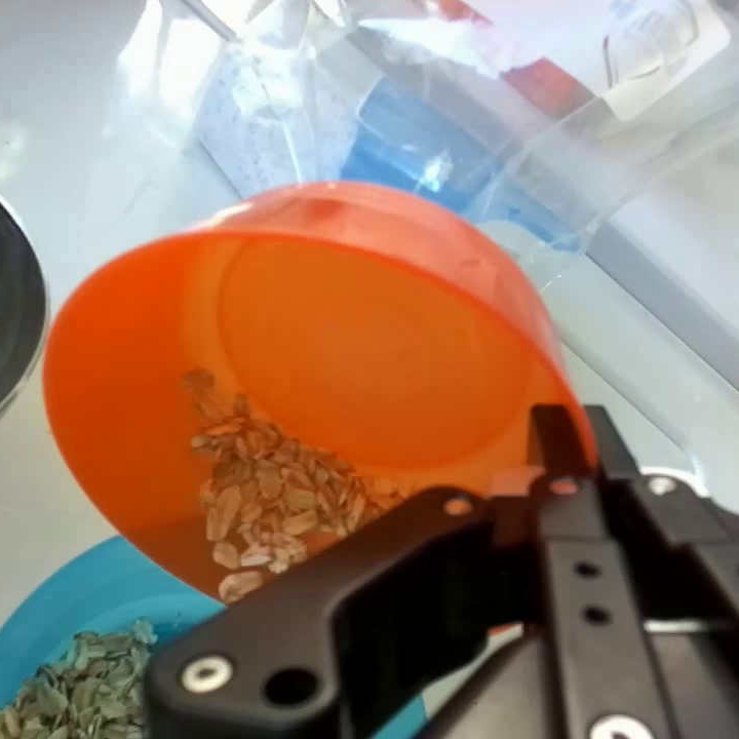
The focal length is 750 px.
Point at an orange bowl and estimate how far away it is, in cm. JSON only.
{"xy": [301, 367], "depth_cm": 19.5}
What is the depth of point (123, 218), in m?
0.321
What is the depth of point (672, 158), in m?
0.304
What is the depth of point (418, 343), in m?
0.185
